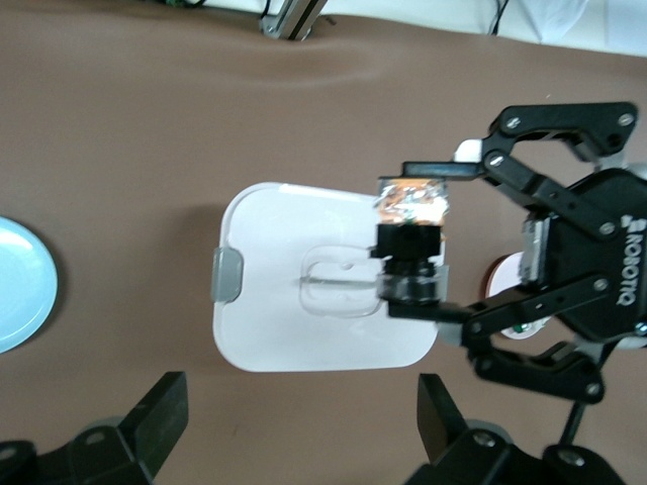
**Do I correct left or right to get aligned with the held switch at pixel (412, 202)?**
right

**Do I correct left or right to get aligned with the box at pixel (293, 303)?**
left

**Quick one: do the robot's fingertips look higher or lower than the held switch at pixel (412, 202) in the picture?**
lower

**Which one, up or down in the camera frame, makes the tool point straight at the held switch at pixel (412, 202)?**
up

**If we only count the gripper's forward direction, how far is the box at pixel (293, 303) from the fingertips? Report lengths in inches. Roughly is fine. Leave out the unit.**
13

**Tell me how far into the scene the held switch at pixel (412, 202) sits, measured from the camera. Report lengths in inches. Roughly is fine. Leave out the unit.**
9

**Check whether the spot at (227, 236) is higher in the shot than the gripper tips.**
yes

